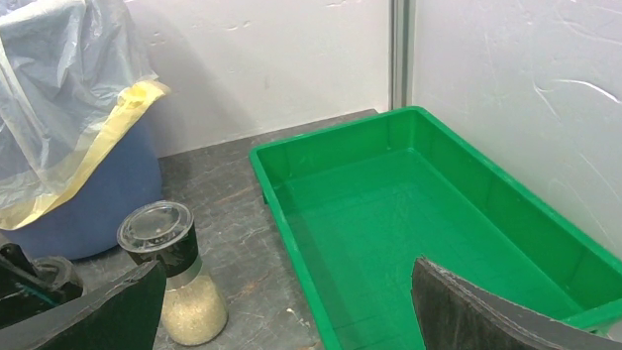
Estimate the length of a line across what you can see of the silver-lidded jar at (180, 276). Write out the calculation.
Physical size ≈ 14.0 cm
Edge pixels: (143, 206), (213, 337)
Apparent size = sqrt((213 - 143)^2 + (337 - 206)^2) = 149 px
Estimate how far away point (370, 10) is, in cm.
64.7
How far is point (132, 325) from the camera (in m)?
0.120
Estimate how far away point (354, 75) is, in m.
0.705
